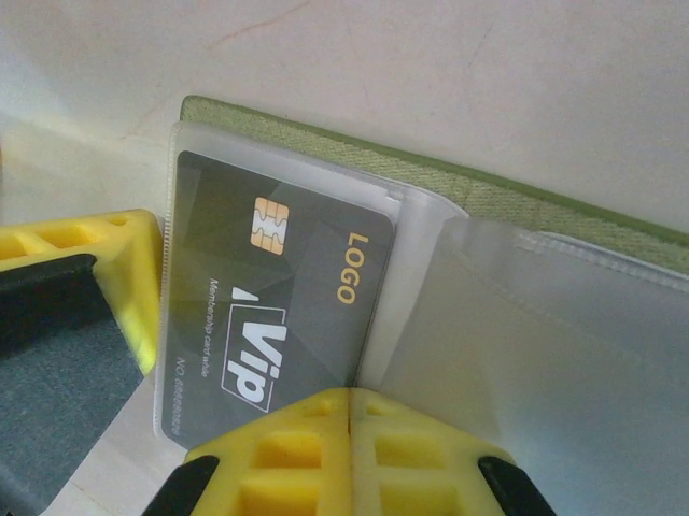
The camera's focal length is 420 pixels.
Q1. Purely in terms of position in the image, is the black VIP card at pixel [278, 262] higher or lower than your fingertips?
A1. Higher.

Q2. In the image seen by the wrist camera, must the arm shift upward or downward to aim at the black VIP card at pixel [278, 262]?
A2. Up.

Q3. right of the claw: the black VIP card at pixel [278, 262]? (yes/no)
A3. No.

